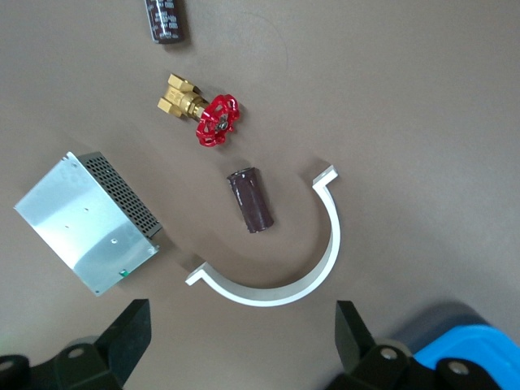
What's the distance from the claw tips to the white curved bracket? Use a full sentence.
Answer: The white curved bracket sits 18 cm from the gripper's fingertips.
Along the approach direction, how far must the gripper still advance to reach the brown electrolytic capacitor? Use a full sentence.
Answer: The forward offset of the brown electrolytic capacitor from the gripper's fingertips along the gripper's axis is 15 cm.
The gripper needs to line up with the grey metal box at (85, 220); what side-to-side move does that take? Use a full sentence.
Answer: Centering the tool tip on the grey metal box calls for a sideways translation of 17 cm left.
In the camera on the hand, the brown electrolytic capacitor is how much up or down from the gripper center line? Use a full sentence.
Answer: On the wrist cam picture, the brown electrolytic capacitor is away from where the fingers aim, vertically, by 5 cm up.
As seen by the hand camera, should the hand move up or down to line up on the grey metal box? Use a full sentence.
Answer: Per the wrist feed, pointing the jaws at the grey metal box needs a move up.
